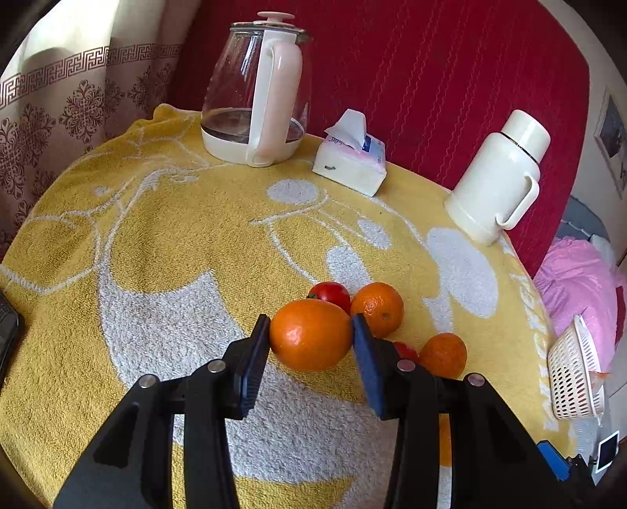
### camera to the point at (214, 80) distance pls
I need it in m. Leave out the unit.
0.221

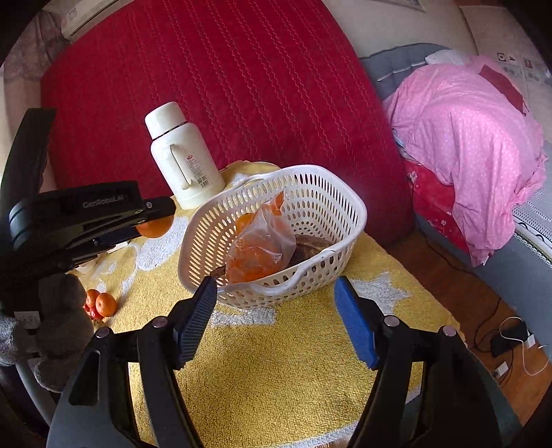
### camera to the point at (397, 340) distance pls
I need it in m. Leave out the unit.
0.061

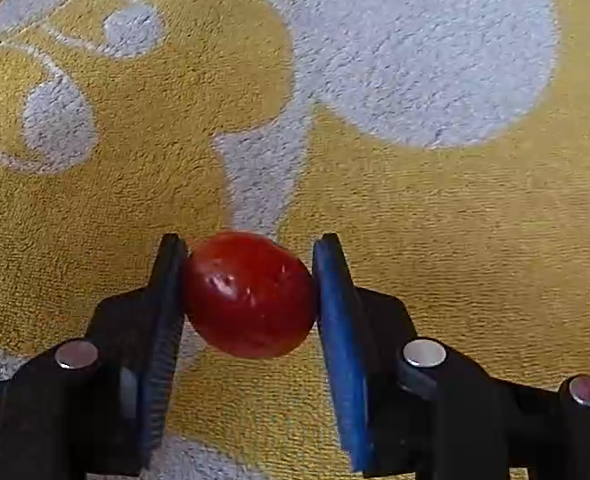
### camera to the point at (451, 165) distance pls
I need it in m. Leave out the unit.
0.205

